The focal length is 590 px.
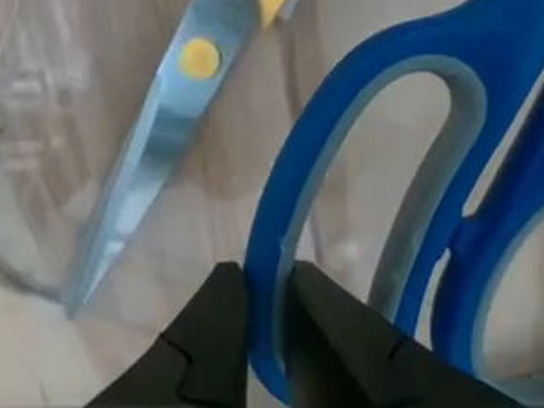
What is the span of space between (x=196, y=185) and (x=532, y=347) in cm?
13.1

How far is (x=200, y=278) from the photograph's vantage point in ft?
0.58

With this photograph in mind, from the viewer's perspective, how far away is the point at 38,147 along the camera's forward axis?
15.6 centimetres

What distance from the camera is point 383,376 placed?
0.219ft

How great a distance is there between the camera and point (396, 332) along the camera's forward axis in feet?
0.26

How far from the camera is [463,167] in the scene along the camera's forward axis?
107mm

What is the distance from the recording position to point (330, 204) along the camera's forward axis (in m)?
0.18

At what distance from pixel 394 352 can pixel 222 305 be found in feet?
0.08

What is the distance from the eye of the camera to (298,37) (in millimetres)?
162

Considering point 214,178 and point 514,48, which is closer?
point 514,48

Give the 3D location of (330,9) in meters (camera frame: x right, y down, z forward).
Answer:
(0.016, -0.053, 0.162)

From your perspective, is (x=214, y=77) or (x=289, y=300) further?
(x=214, y=77)

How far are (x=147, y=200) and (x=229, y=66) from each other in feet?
0.14

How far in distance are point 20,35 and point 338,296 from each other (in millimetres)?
110

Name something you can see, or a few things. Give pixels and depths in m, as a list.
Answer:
- blue scissors (503,202): 0.114 m

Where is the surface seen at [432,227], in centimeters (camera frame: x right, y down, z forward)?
(2.9, 0.4, 10.9)

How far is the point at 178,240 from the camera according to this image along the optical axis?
0.17 m

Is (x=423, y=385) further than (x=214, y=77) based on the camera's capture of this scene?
No
